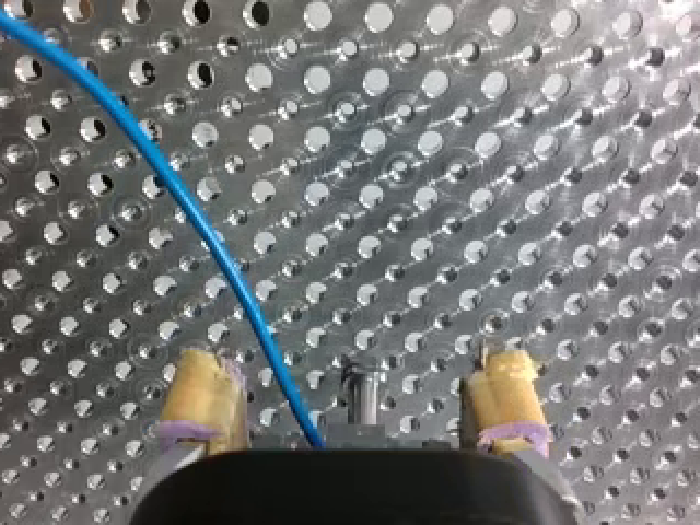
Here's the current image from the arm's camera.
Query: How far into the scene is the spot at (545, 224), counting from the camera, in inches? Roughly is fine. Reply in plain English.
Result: The spot at (545, 224) sits 9 inches from the camera.
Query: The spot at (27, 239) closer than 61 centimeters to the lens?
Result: Yes
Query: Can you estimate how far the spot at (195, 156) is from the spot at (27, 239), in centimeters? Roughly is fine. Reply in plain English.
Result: Measured point to point, the spot at (27, 239) and the spot at (195, 156) are 8 centimeters apart.
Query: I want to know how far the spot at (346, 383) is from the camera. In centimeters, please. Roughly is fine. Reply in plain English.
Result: The range from the camera to the spot at (346, 383) is 27 centimeters.
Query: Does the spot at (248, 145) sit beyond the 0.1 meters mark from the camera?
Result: Yes
